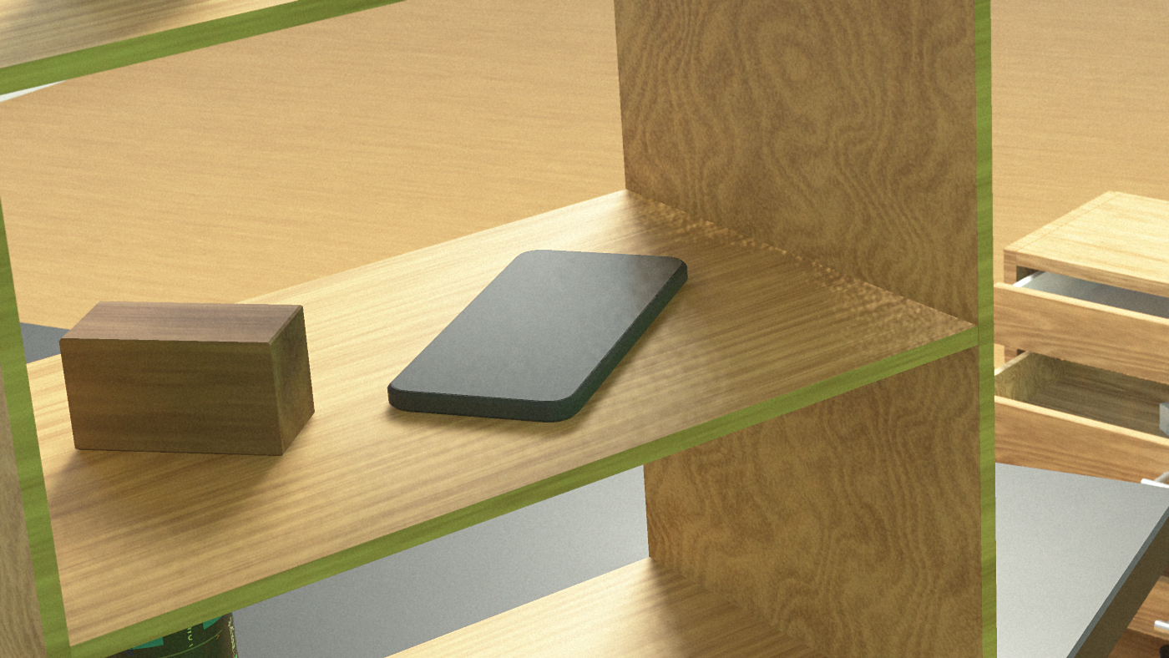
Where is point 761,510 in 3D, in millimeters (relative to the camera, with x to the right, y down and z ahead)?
(78, 80, 1167)

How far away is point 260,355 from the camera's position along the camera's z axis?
92.7 cm

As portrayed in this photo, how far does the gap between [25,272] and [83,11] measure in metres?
3.443

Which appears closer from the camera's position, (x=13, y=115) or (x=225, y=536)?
(x=225, y=536)

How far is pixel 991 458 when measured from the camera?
1.035 meters

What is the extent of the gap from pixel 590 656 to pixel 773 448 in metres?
0.123

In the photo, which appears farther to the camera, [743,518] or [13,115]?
[13,115]

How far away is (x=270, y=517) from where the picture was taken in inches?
35.24

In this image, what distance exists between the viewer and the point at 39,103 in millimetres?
5052

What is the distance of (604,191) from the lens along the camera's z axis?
171.43 inches

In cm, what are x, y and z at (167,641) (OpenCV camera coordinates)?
(-15.9, 11.9, 101.4)

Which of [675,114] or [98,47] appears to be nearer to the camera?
[98,47]

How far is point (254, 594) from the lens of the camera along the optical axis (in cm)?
85.3

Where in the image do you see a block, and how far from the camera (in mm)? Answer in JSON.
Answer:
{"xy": [188, 377], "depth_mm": 936}

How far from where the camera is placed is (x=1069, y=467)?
262.2 cm

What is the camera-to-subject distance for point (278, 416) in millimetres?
935

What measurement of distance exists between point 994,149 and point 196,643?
138.79 inches

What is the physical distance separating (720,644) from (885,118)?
0.889ft
